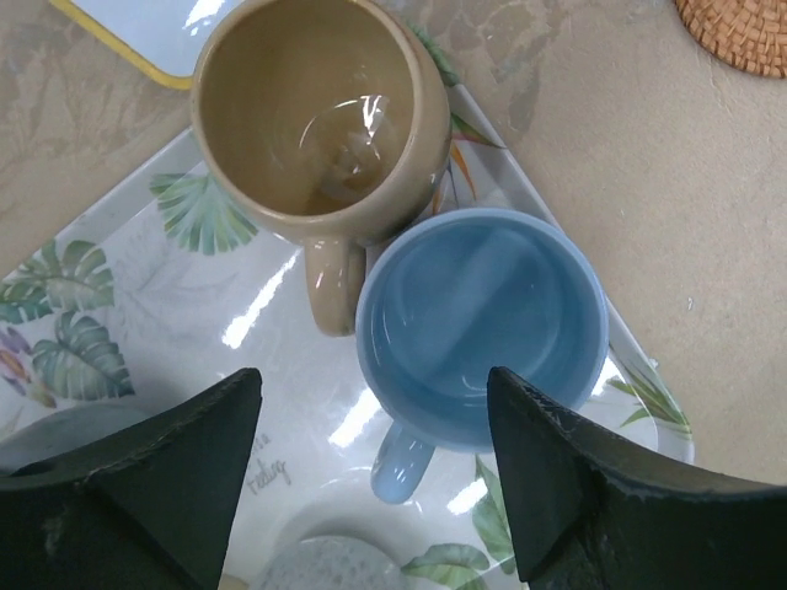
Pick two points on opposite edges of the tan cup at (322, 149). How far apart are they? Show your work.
Real span ≈ 8.6 cm
Edges: (242, 205), (437, 70)
Span in pixels = √((437 - 242)² + (205 - 70)²) = 237 px
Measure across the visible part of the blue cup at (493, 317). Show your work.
Real span ≈ 9.2 cm
Edges: (369, 385), (590, 266)
Span in pixels = √((590 - 369)² + (385 - 266)²) = 251 px
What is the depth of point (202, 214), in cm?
26.9
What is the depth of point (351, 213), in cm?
17.3
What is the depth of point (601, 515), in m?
0.069
